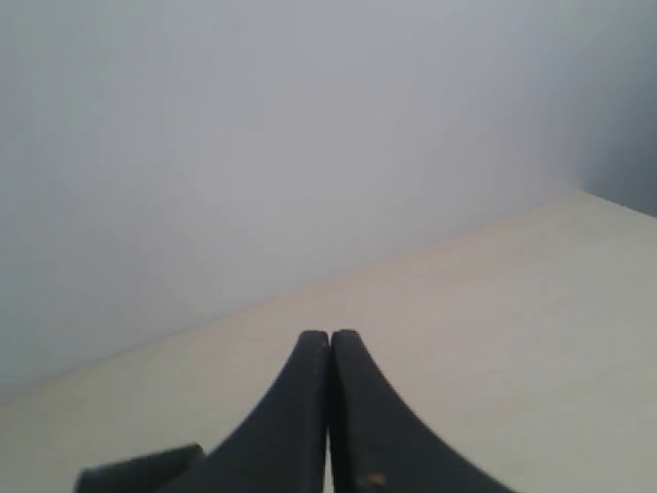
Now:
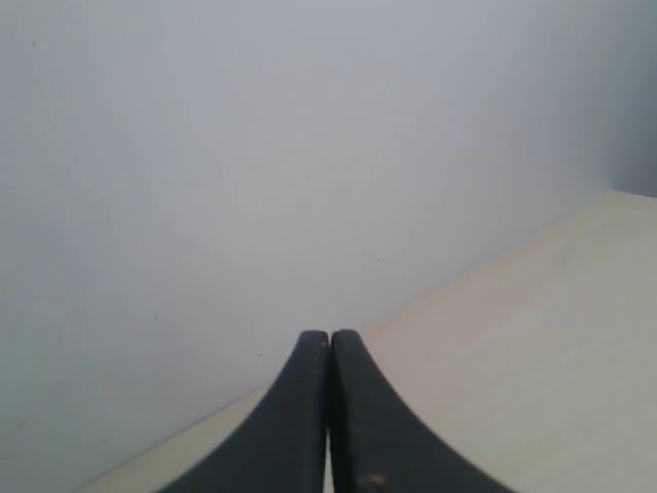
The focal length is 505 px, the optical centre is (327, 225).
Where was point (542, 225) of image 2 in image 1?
[509, 208]
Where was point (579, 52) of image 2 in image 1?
[581, 42]
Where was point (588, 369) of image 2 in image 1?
[529, 348]
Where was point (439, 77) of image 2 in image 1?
[441, 38]
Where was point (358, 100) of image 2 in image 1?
[356, 45]
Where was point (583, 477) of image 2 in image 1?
[508, 446]
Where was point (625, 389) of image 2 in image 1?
[561, 372]
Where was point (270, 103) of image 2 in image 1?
[264, 30]
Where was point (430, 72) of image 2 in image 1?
[433, 31]
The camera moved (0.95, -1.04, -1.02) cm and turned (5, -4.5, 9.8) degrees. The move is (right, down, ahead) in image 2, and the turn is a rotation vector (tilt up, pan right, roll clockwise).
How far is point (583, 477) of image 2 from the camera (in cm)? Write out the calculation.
In image 1: (508, 446)
Lens distortion: small
With the camera's turn undone = (508, 446) rotated by (-5, 4.5, -9.8) degrees = (605, 469)
Shift in x = 605 − 583 = 22 px
Pixels from centre = 605 − 327 = 278 px
Depth = (focal length × move right − pixels from centre × move ahead) / shift = (505 × 0.95 − 278 × (-1.02)) / 22 = (479.75 − (-283.56)) / 22 = 763.31 / 22 = 34.7 cm
